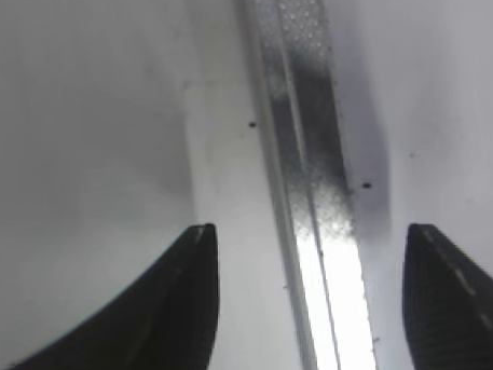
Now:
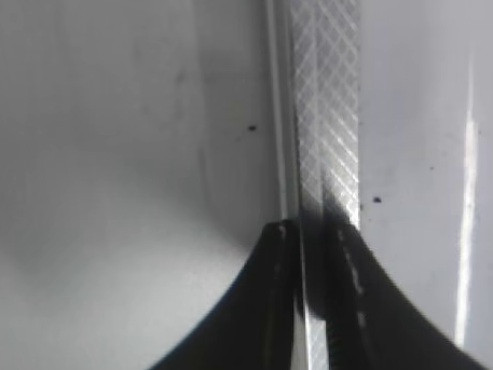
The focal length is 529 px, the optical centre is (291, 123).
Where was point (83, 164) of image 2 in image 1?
[111, 154]
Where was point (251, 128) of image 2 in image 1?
[252, 125]
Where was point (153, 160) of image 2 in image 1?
[167, 151]
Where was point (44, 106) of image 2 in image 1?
[79, 107]
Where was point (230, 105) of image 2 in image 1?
[228, 103]
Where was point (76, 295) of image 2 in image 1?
[110, 265]
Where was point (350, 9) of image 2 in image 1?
[323, 16]
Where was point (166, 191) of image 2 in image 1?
[179, 178]
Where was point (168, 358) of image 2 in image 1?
on the gripper
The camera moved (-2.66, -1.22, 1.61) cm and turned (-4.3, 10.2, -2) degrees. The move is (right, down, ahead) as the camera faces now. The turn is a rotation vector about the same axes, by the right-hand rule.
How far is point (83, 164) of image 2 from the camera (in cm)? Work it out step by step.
In image 1: (111, 154)
Lens distortion: small
Without the rotation = (111, 154) rotated by (4.3, -10.2, 2) degrees = (-2, 107)
Shift in x = -2 - 83 = -85 px
Pixels from centre = -2 - 291 = -293 px
Depth = (focal length * move right - pixels from centre * move ahead) / shift = (529 * (-2.66) - (-293) * 1.61) / (-85) = (-1407.14 - (-471.73)) / (-85) = -935.41 / (-85) = 11.0 cm
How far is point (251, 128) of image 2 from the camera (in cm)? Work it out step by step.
In image 1: (252, 125)
Lens distortion: small
Without the rotation = (252, 125) rotated by (4.3, -10.2, 2) degrees = (155, 82)
Shift in x = 155 - 251 = -96 px
Pixels from centre = 155 - 291 = -136 px
Depth = (focal length * move right - pixels from centre * move ahead) / shift = (529 * (-2.66) - (-136) * 1.61) / (-96) = (-1407.14 - (-218.96)) / (-96) = -1188.18 / (-96) = 12.4 cm
